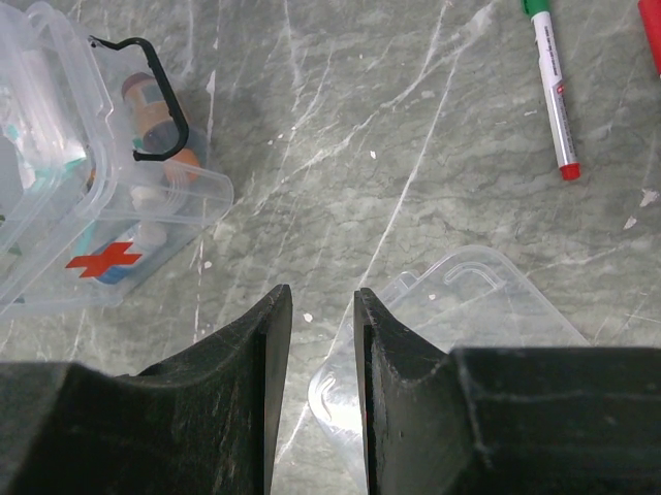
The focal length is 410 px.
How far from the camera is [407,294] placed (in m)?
0.276

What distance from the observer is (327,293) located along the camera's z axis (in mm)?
304

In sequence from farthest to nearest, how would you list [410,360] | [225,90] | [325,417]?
[225,90] > [325,417] > [410,360]

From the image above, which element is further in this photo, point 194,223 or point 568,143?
point 194,223

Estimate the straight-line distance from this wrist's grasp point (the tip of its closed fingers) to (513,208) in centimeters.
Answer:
15.2

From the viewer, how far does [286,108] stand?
0.328 metres

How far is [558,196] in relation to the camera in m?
0.236

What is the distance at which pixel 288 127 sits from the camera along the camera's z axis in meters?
0.326

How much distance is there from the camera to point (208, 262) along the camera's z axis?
0.361m

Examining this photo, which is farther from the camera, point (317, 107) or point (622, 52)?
point (317, 107)

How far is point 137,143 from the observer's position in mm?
332

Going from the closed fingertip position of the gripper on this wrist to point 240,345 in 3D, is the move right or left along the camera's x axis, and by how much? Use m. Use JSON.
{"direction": "left", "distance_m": 0.018}

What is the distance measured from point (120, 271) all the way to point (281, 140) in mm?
188

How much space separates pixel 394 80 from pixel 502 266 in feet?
0.485

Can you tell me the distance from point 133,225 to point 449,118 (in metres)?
0.241

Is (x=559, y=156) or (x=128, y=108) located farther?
(x=128, y=108)

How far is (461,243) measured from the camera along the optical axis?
26.0 centimetres

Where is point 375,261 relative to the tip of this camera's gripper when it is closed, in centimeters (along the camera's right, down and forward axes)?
(2.9, -0.5, 13.8)

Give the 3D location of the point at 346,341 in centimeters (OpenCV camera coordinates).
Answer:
(0.6, 7.1, 29.6)

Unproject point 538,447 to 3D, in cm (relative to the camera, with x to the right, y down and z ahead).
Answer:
(1.5, 1.5, 3.0)

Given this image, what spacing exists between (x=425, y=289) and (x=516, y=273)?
0.058m

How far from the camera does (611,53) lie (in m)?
0.226

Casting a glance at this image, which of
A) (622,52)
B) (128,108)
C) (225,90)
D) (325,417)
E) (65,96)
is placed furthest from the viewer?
(225,90)

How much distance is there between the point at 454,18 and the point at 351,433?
0.969 feet

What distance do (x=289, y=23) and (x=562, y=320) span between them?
0.297 m

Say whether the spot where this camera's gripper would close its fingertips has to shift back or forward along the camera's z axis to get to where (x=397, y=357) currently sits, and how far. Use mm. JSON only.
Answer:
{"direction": "back", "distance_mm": 69}

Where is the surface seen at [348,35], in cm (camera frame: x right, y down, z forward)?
(0.8, -15.7, 30.3)
